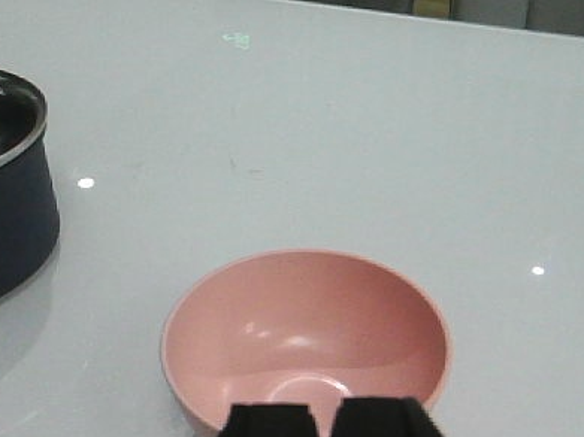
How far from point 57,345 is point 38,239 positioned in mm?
72

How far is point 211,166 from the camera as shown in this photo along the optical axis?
581mm

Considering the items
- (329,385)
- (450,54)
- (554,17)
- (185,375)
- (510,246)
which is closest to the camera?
(185,375)

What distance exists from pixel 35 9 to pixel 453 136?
0.525 meters

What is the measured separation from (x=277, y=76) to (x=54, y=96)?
0.207 metres

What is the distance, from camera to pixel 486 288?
0.460 m

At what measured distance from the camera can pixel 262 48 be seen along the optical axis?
787 mm

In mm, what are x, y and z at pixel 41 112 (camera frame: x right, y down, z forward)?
(-150, -63, 451)

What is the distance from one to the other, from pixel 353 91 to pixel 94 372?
401 mm

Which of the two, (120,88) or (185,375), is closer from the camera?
(185,375)

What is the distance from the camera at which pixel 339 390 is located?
14.96 inches

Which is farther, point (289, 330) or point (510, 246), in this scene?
point (510, 246)

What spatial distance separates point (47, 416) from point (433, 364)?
196mm

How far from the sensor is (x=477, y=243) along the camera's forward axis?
1.638 feet

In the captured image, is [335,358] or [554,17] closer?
[335,358]

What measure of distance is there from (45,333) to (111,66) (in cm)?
38.6

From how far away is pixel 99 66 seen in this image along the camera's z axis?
74.0 centimetres

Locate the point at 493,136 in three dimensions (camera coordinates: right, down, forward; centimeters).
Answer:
(17.2, -7.0, 62.9)

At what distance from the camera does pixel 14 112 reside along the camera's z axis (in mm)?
450

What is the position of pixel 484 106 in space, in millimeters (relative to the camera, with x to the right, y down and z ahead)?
(177, -102, 678)

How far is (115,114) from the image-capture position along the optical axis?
65.3 centimetres

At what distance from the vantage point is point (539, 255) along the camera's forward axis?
489 mm

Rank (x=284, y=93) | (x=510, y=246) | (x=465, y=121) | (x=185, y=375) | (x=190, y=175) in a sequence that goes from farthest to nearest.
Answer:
(x=284, y=93) > (x=465, y=121) > (x=190, y=175) > (x=510, y=246) > (x=185, y=375)
